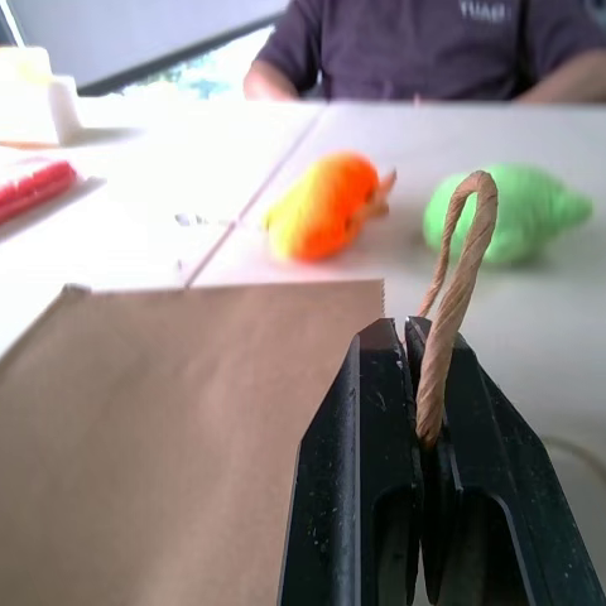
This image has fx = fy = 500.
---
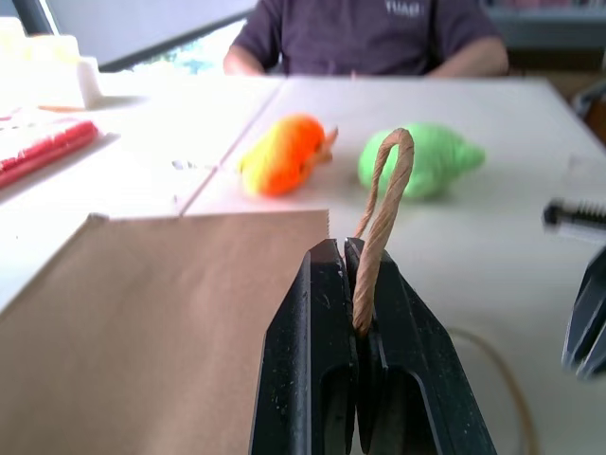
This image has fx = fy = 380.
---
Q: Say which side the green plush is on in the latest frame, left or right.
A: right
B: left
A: A
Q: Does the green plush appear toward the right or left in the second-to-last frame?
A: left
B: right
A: B
